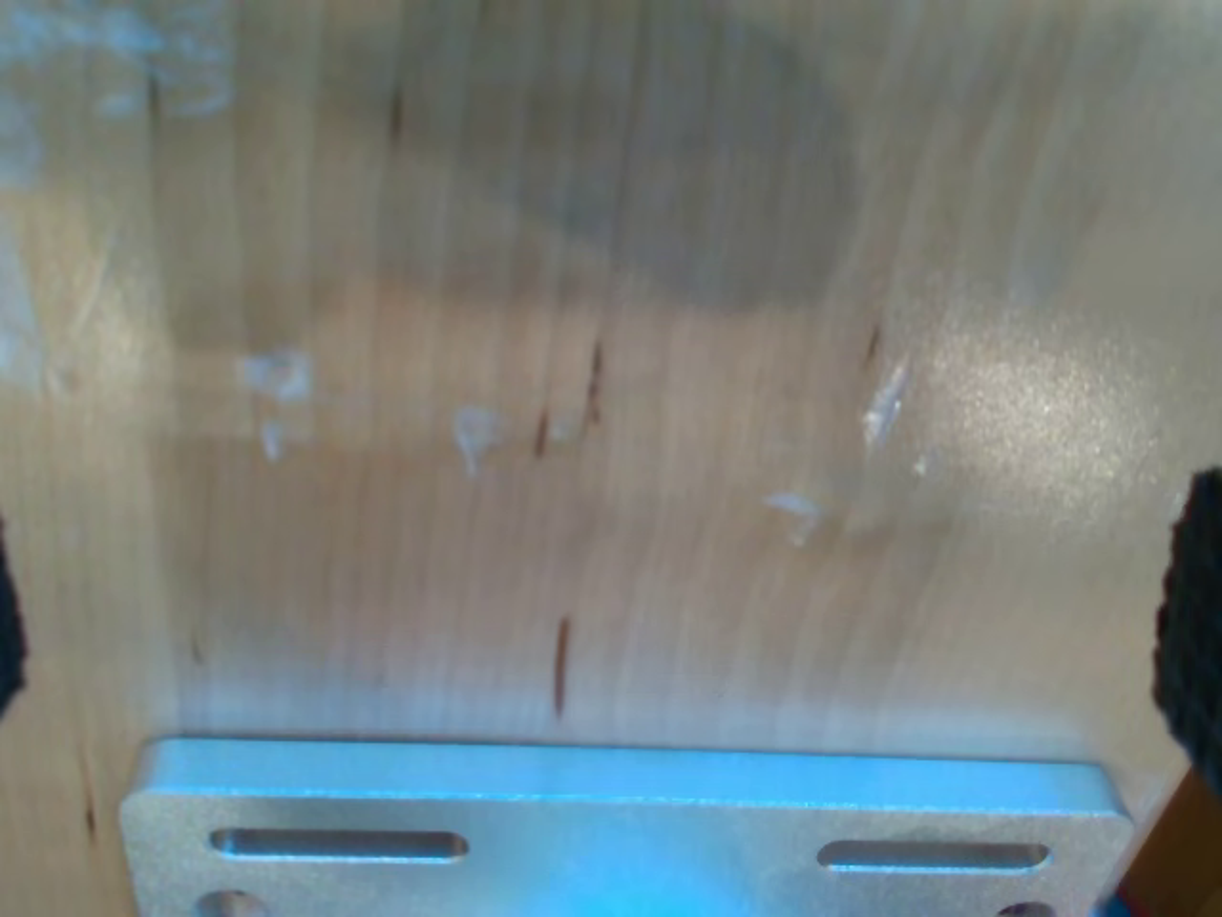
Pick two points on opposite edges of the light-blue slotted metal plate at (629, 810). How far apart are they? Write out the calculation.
Physical span ~ 13.8 cm
Edge pixels: (123, 827), (1129, 827)
Span in the image = 1129 - 123 = 1006 px
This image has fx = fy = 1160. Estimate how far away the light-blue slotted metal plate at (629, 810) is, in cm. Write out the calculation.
Distance = focal length * physical span / span in the image = 1160 * 13.8 / 1006 = 15.9 cm
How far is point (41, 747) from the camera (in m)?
0.148
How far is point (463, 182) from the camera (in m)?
0.114
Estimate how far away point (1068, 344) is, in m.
0.129
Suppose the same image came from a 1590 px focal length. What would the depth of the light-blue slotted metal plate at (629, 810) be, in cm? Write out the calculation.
Distance = focal length * physical span / span in the image = 1590 * 13.8 / 1006 = 21.8 cm
